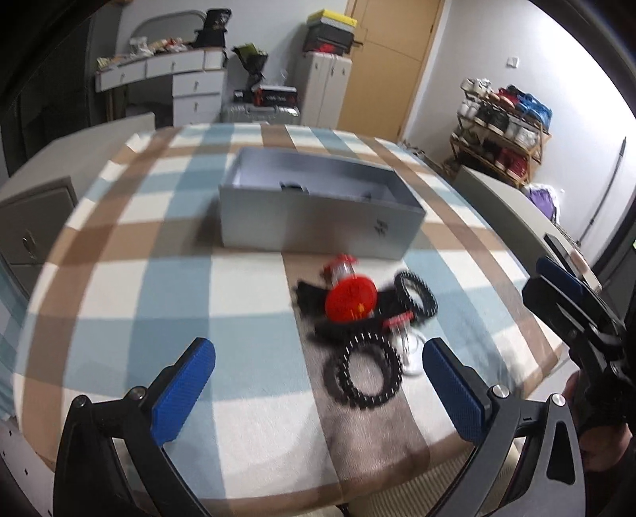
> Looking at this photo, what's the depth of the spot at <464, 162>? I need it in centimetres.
140.8 centimetres
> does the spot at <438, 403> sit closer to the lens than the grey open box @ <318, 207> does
yes
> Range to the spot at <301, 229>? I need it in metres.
0.205 metres
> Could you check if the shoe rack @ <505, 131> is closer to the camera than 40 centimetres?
no
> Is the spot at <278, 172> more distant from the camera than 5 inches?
yes
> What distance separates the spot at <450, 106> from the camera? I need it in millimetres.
1557 millimetres
